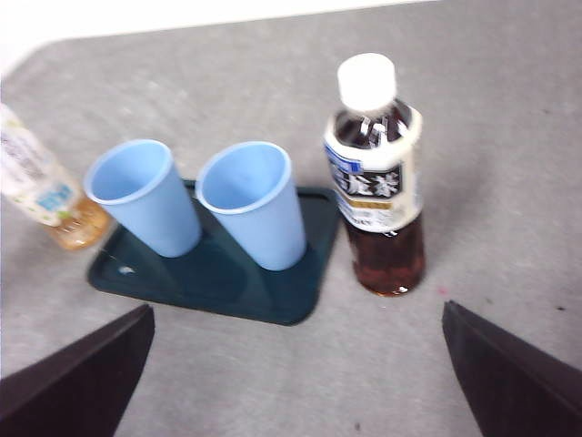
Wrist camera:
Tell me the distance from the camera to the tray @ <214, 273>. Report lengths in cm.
Around 42.2 centimetres
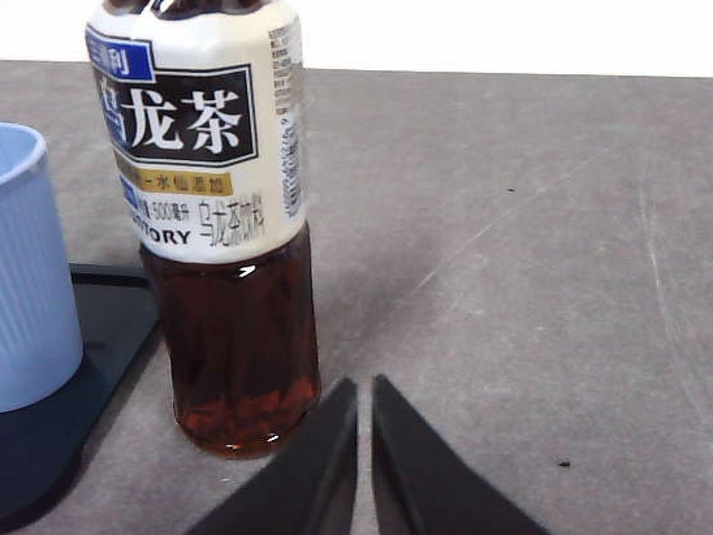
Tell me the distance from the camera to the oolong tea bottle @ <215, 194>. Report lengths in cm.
Around 17.5 centimetres
